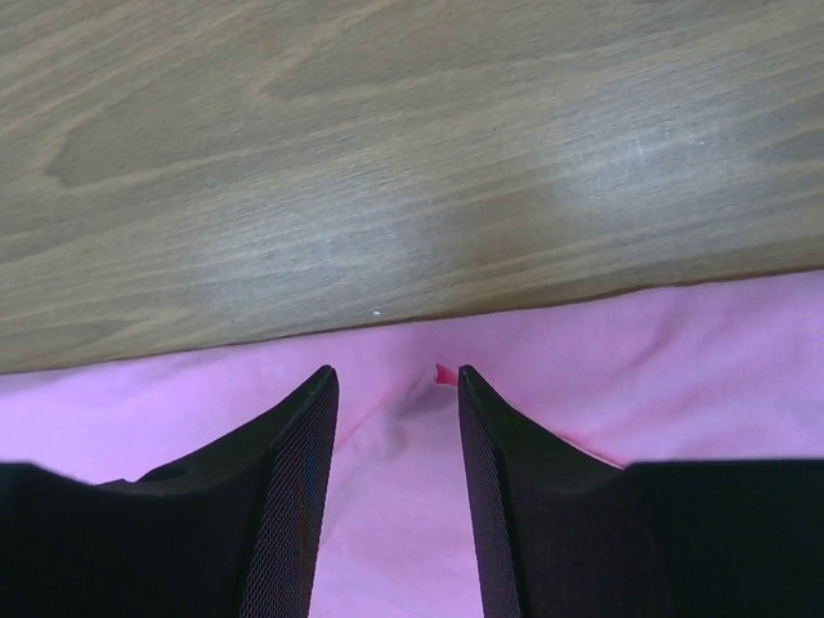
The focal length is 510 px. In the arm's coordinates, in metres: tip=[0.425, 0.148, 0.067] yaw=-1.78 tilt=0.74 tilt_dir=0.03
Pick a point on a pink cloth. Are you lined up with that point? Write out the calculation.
Pink cloth: at (708, 370)
Spot straight below the gripper: (417, 352)
Error right in the image ≈ 0.091 m
Error up in the image ≈ 0.001 m
Image right, in the arm's axes = (cos(yaw), sin(yaw)) = (cos(-1.78), sin(-1.78)) = (-0.208, -0.978)
Image up, in the arm's axes = (-sin(yaw), cos(yaw)) = (0.978, -0.208)
Move = error right · image right + error up · image up = 0.091 · (-0.208, -0.978) + 0.001 · (0.978, -0.208) = (-0.018, -0.089) m
Goal = tip + move = (0.425, 0.148) + (-0.018, -0.089) = (0.407, 0.059) m
Distance to move = √((-0.018)² + (-0.089)²) = 0.091 m
Lined up (within 0.02 m)? 0.091 ≥ 0.02, so no
